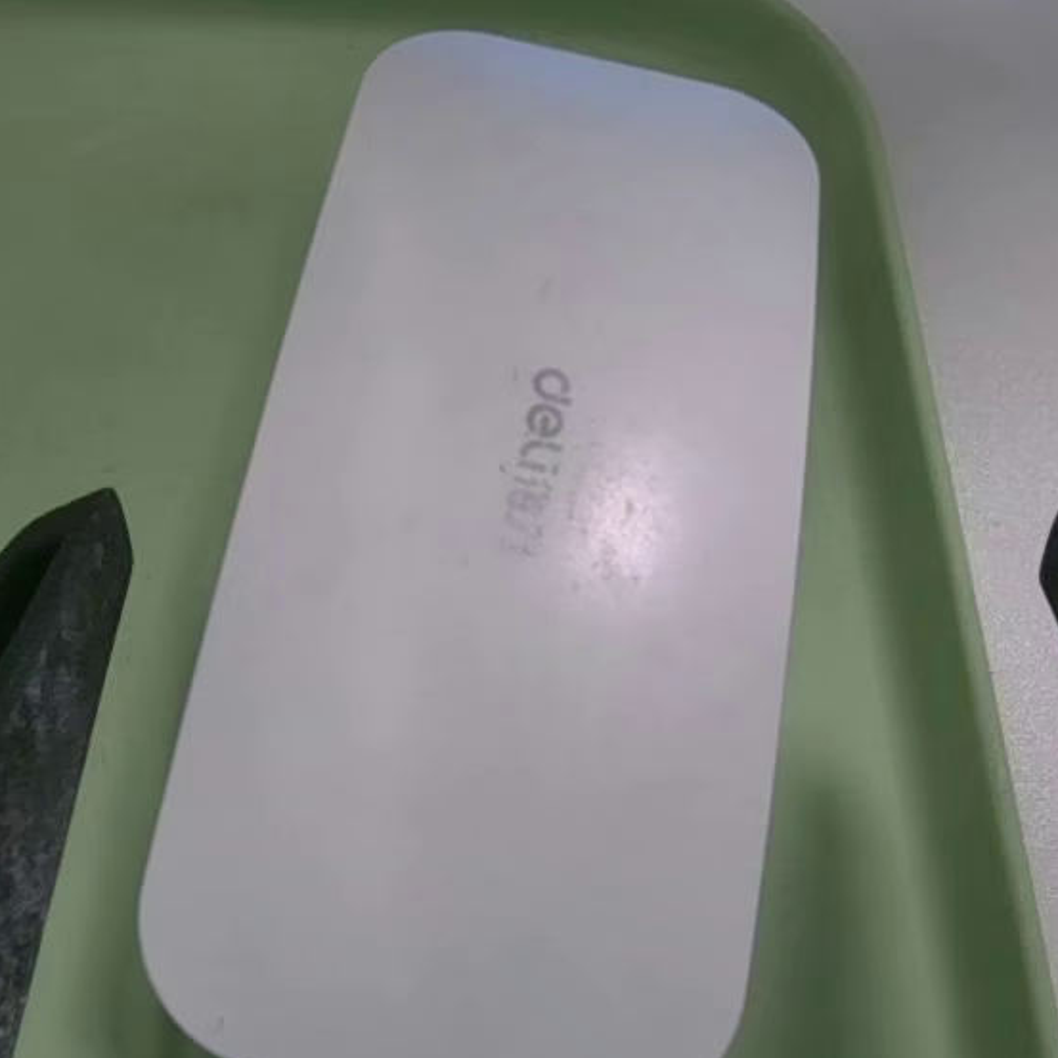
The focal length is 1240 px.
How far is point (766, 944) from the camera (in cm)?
15.0
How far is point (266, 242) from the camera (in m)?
0.177
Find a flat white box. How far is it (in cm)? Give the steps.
Location: (500, 584)
Edges: (235, 521), (789, 645)
Size in pixels = √((789 - 235)² + (645 - 521)²) = 568 px
Physical size ≈ 6.0 cm
Distance from the camera = focal length × physical size / size in pixels = 1240 × 6.0 / 568 = 13.1 cm
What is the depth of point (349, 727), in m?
0.125
